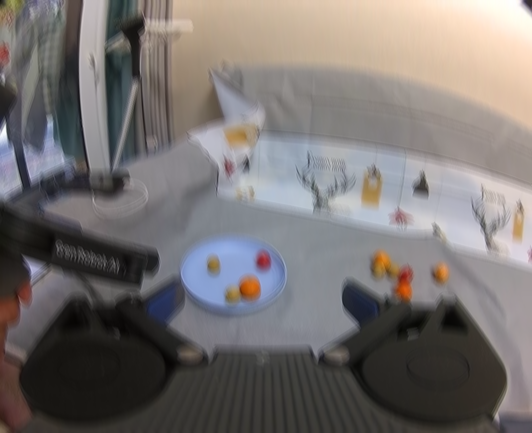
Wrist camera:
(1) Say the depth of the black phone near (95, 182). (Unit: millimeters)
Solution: Around 409 millimetres.
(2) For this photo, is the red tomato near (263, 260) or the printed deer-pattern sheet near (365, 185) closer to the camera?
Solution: The red tomato.
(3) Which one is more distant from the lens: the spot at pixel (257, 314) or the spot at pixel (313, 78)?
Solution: The spot at pixel (313, 78).
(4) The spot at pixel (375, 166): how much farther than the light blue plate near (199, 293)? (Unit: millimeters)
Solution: Around 283 millimetres.
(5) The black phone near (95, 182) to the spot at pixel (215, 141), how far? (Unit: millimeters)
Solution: Around 397 millimetres.
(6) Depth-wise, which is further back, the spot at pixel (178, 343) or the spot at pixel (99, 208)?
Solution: The spot at pixel (99, 208).
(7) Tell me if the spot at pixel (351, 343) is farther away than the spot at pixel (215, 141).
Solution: No.
